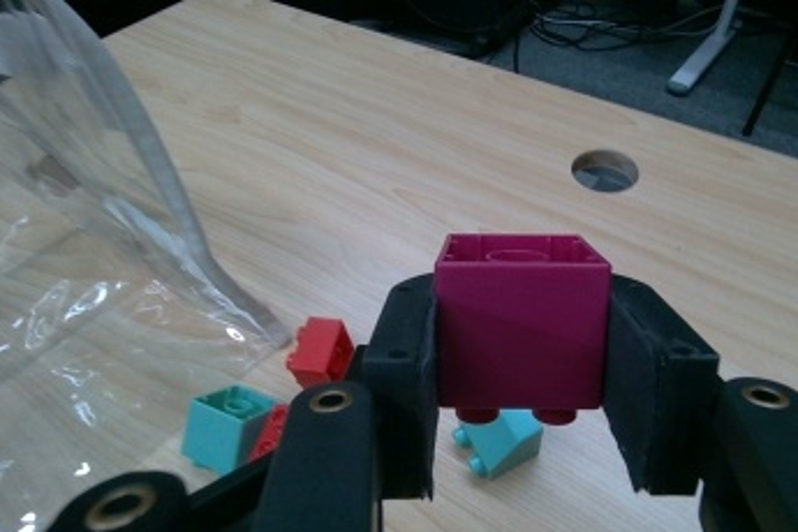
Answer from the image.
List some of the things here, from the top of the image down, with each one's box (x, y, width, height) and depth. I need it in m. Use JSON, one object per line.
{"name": "red toy block", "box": [287, 317, 67, 72], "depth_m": 0.253}
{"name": "teal toy block", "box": [180, 386, 98, 90], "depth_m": 0.233}
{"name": "teal toy block", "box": [453, 409, 91, 70], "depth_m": 0.223}

